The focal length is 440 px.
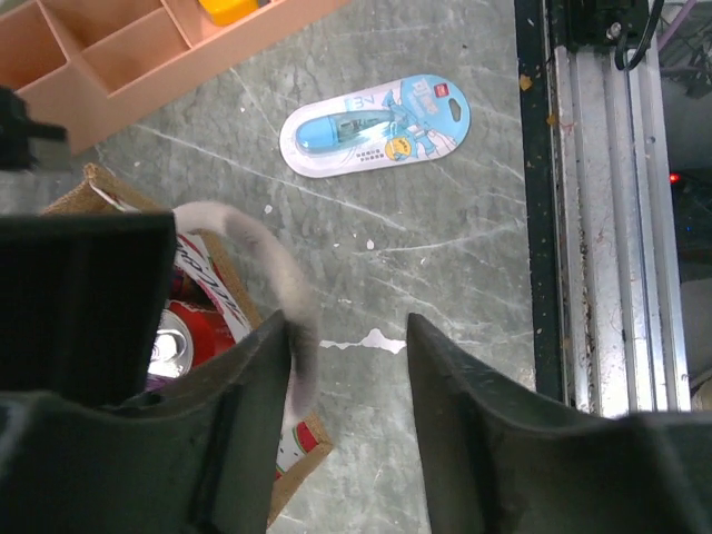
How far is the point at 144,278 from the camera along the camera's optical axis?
0.095m

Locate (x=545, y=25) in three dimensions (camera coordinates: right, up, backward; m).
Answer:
(0.178, 0.229, -0.402)

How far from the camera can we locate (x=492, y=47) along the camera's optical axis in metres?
0.392

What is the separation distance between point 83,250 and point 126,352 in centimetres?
3.0

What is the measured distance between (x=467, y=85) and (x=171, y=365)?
1.092 ft

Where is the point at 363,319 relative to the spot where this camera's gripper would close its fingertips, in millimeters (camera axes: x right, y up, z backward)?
(6, -23, -215)

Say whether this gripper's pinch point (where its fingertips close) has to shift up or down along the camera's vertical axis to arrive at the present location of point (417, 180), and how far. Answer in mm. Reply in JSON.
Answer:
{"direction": "up", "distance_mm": 96}

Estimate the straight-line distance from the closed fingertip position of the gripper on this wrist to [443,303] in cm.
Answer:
22.5

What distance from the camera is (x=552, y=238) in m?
0.382

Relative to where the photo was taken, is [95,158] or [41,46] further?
[95,158]

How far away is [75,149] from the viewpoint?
1.289 ft

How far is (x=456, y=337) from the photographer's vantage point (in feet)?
1.176

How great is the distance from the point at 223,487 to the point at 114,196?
0.215 meters

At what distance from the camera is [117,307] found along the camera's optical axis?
9.3cm

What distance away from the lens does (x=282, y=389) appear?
0.128 m

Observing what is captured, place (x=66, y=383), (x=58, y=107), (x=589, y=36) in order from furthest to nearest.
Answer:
1. (x=589, y=36)
2. (x=58, y=107)
3. (x=66, y=383)

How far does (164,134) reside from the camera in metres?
0.398

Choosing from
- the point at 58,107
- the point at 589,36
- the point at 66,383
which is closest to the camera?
the point at 66,383

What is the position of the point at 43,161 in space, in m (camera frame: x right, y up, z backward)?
(-0.065, 0.022, -0.090)

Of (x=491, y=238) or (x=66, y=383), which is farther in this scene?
(x=491, y=238)

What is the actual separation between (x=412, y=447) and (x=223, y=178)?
0.280m

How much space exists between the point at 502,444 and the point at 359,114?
0.347 m

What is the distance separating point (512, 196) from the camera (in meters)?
0.372

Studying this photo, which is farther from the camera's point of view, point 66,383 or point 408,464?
point 408,464

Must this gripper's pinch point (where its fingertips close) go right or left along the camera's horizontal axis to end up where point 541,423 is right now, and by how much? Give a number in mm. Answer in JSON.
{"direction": "right", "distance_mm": 28}

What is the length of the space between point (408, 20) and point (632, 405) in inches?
15.11

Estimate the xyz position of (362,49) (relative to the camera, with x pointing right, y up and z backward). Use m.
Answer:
(0.007, 0.203, -0.399)
